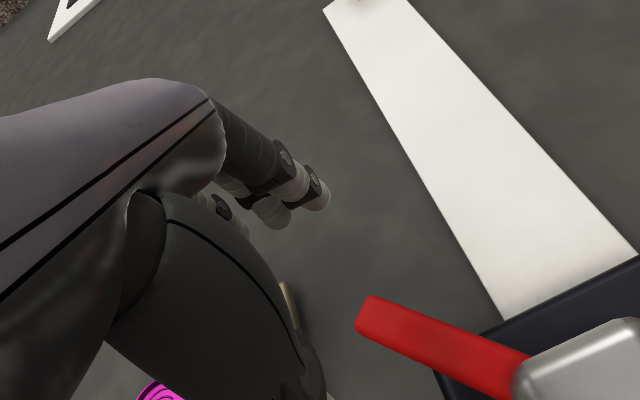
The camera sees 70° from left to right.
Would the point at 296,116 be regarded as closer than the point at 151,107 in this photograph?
No

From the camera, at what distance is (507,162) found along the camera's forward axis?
320 mm

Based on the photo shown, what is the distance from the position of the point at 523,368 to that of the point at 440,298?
129 millimetres

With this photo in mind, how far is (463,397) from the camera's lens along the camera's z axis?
226mm

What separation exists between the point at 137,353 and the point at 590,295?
0.215 metres

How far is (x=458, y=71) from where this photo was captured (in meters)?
0.388

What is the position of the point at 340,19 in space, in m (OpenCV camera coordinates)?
(0.023, -0.207, 0.527)

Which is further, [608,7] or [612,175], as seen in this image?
[608,7]

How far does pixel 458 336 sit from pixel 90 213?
184 millimetres

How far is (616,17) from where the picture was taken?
345 millimetres

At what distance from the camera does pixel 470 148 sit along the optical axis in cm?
34.2

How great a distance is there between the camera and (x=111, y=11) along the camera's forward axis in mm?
1096

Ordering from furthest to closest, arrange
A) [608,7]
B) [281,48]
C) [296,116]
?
1. [281,48]
2. [296,116]
3. [608,7]

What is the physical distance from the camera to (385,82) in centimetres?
43.0

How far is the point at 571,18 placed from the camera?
367 millimetres

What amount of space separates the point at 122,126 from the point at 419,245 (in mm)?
279

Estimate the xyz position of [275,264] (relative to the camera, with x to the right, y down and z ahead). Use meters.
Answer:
(-0.039, 0.056, 0.400)

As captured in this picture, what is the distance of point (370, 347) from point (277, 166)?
19.8 centimetres

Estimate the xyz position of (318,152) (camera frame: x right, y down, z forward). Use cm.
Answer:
(-0.1, -4.6, 44.5)

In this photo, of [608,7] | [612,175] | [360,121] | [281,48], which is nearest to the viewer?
[612,175]

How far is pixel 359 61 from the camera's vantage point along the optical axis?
1.534 ft

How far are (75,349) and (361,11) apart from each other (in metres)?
0.514

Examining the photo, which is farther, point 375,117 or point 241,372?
point 375,117
